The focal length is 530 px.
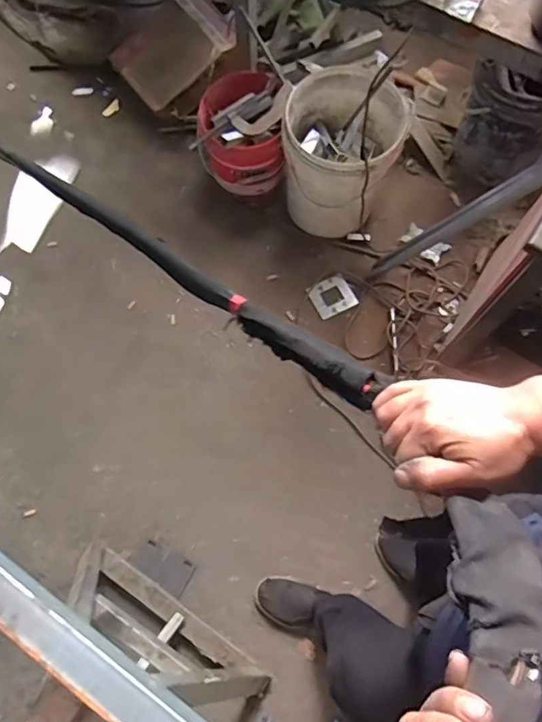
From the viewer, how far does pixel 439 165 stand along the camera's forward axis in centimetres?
170.6

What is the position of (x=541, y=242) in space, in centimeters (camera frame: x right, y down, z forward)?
(41.6, -18.3, 83.0)

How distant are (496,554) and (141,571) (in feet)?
3.647

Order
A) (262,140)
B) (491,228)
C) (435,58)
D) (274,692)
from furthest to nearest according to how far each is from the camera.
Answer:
(435,58) > (491,228) > (262,140) > (274,692)

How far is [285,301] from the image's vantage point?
60.65 inches

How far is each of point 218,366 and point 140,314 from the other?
0.916ft

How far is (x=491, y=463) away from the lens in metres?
0.399

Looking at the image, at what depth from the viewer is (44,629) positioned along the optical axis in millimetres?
534

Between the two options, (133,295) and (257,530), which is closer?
(257,530)

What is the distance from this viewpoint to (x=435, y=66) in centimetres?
180.0

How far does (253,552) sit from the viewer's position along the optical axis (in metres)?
1.326

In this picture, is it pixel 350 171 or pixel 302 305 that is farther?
pixel 302 305

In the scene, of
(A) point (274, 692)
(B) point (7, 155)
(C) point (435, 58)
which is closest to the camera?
(B) point (7, 155)

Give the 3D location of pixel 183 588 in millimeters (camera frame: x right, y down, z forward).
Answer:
(-213, 557, 1292)

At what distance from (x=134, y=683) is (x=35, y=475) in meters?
1.026

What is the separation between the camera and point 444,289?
157.2 centimetres

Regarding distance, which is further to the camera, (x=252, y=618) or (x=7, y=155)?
(x=252, y=618)

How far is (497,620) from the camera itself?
1.061 ft

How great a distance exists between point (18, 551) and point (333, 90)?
1436 millimetres

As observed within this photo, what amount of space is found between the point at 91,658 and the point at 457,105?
1.791 metres

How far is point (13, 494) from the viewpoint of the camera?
1.403 meters

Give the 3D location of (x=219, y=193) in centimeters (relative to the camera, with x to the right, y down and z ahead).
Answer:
(-15.7, -51.0, 163.8)

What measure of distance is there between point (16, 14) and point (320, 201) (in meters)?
1.354
